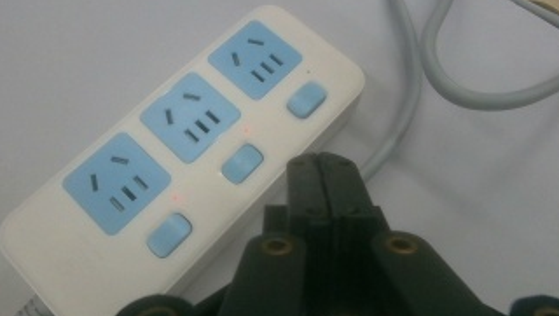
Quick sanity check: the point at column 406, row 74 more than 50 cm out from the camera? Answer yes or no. no
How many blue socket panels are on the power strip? Three panels
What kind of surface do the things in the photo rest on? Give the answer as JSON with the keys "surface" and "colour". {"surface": "plain flat surface", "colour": "light grey"}
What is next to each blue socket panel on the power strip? A blue rocker switch is next to each socket panel.
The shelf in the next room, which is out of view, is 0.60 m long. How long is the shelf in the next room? The shelf in the next room is 0.60 m long.
